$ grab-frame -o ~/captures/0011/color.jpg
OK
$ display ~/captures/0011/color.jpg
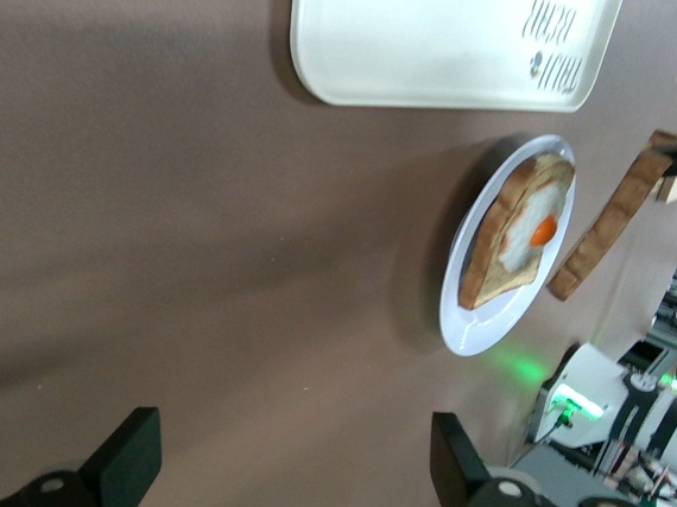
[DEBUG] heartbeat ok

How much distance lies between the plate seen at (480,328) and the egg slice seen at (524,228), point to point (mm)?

Approx. 116 millimeters.

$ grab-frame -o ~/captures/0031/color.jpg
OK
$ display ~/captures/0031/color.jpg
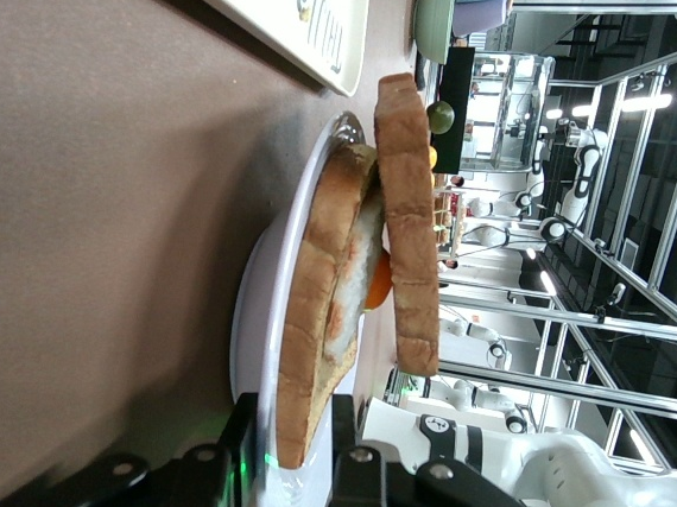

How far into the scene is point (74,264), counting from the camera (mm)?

Approx. 104 millimeters.

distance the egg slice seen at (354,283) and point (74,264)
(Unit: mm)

Approx. 116 millimeters.

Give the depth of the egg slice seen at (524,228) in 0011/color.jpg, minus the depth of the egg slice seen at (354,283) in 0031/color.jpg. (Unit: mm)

200 millimeters.

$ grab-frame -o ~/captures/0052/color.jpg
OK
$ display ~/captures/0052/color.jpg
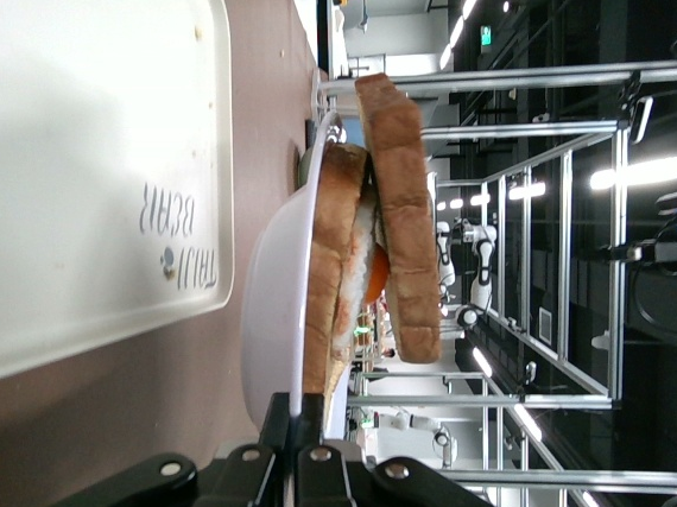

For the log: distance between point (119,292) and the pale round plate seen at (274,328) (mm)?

Approx. 115 millimeters.

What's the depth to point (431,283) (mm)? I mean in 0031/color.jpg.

Approx. 168 millimeters.

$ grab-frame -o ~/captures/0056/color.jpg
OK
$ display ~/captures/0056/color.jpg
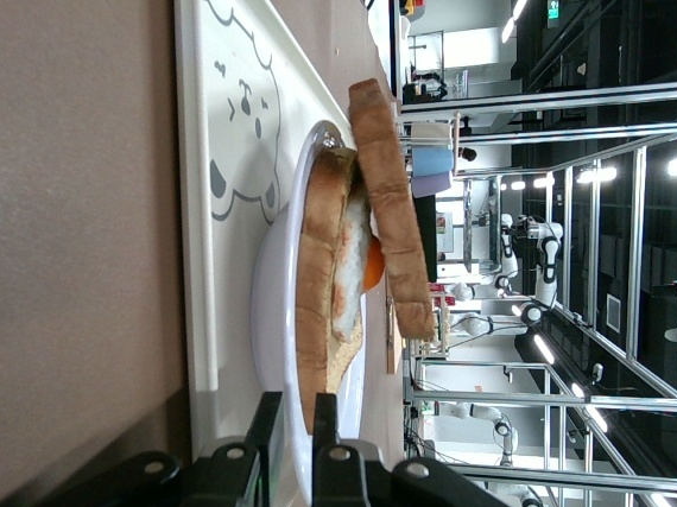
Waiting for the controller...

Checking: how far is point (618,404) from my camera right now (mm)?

Approx. 1980 millimeters.

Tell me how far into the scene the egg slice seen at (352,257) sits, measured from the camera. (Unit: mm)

Approx. 224 millimeters.

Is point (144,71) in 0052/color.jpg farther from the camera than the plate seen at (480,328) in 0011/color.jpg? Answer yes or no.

No.

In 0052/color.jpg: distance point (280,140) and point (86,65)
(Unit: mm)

Approx. 499 millimeters.

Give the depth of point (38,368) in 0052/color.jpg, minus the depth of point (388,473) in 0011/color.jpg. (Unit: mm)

-334 millimeters.

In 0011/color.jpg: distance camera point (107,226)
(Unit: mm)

Approx. 206 millimeters.

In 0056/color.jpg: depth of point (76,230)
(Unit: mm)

Approx. 118 millimeters.

